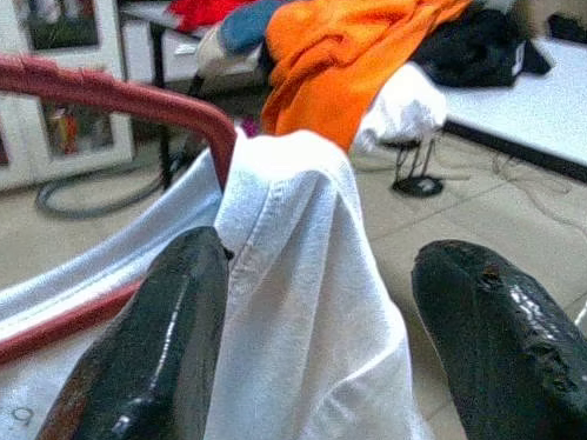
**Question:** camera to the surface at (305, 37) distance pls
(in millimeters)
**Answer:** 649 mm.

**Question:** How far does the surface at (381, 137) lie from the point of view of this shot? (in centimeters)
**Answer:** 61.4 cm.

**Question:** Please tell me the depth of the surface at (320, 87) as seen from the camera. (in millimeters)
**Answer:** 634 mm.

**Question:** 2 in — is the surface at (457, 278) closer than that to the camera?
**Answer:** No.

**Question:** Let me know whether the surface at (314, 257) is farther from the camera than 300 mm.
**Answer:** No.

